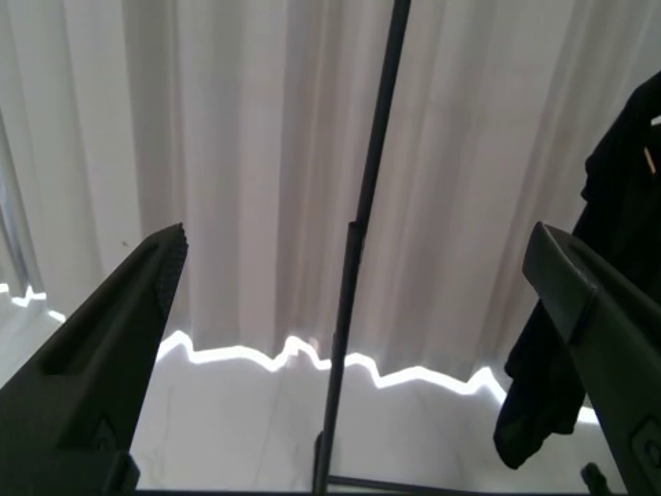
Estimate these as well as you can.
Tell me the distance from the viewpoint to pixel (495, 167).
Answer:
113.8 centimeters
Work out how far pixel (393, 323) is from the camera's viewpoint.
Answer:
140.3 centimeters
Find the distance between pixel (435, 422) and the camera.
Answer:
126.5 centimeters
